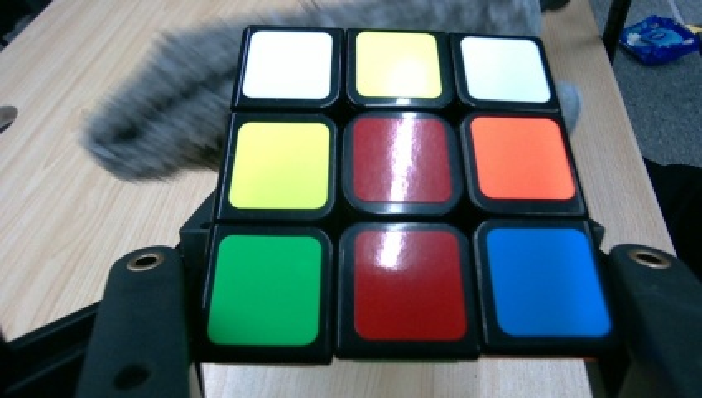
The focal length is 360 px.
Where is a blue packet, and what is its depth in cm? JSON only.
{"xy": [659, 38], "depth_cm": 110.0}
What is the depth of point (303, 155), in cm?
7.6
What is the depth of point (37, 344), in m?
0.064
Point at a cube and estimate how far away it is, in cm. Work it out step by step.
Pixel: (401, 188)
Edge pixels: (343, 164), (457, 164)
Apparent size = 457 − 343 = 114 px
Physical size ≈ 2.4 cm
Depth = focal length × physical size / apparent size = 360 × 2.4 / 114 = 7.6 cm
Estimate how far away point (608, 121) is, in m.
0.217
